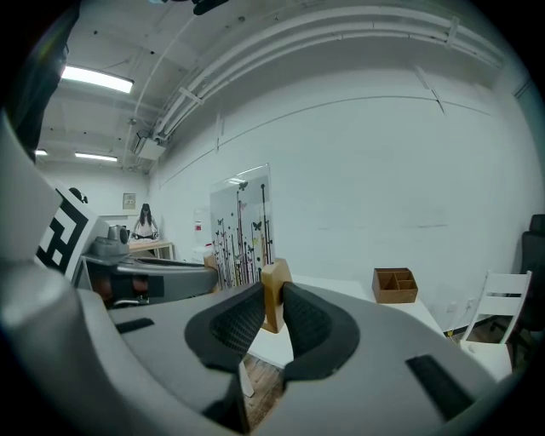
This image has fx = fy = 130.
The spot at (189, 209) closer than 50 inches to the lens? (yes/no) no
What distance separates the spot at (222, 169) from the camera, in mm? around 1473 millimeters
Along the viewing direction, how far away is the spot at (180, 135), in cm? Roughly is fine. around 221 centimeters
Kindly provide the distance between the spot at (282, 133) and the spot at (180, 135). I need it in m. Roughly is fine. around 2.66 meters
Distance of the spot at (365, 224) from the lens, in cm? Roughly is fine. around 80 centimeters
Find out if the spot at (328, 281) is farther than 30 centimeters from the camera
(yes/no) yes
